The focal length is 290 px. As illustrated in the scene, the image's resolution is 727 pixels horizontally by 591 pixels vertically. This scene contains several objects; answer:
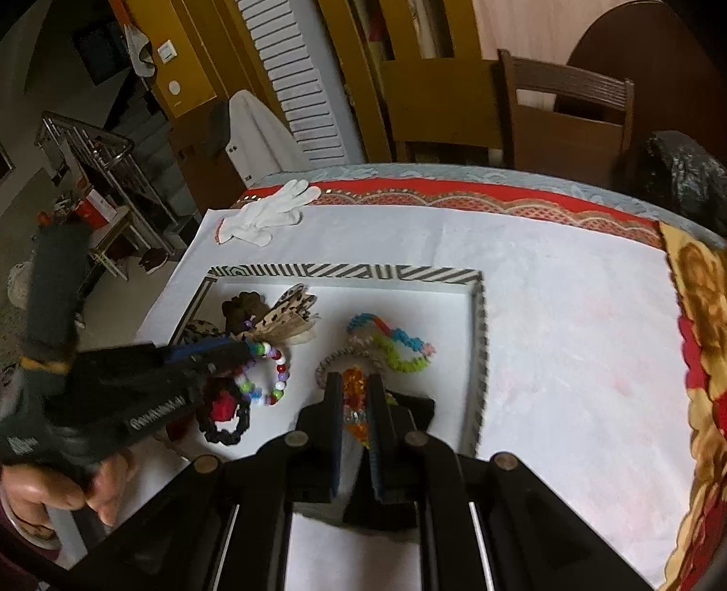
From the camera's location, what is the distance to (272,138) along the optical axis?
2.705ft

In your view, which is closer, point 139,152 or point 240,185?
point 240,185

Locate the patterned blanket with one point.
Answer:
[705, 342]

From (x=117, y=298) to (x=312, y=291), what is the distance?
2.633 m

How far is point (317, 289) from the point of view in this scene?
1.067ft

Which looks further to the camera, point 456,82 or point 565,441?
point 456,82

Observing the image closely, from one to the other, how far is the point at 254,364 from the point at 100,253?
98.92 inches

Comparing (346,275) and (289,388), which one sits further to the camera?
(346,275)

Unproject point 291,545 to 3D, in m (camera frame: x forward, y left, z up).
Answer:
(0.169, 0.056, -0.205)

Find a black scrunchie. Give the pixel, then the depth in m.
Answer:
[229,428], 0.245 m

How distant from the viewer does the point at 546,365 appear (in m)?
0.220

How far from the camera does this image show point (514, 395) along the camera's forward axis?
0.699ft

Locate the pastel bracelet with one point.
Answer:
(396,342)

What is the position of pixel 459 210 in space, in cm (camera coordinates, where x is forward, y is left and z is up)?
(36.2, -12.8, 11.3)

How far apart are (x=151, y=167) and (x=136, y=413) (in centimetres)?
296.4

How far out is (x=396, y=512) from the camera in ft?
0.516

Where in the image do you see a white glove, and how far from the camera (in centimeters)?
[267,213], 44.7 centimeters

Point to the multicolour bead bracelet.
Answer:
(267, 377)

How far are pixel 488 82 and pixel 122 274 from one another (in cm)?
291.8

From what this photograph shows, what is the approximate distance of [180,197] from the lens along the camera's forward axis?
1.985 m

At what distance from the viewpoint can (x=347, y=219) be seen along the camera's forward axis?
39.9cm

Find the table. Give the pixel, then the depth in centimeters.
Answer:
[553, 315], 24.6 centimeters

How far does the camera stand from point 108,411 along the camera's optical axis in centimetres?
8.0
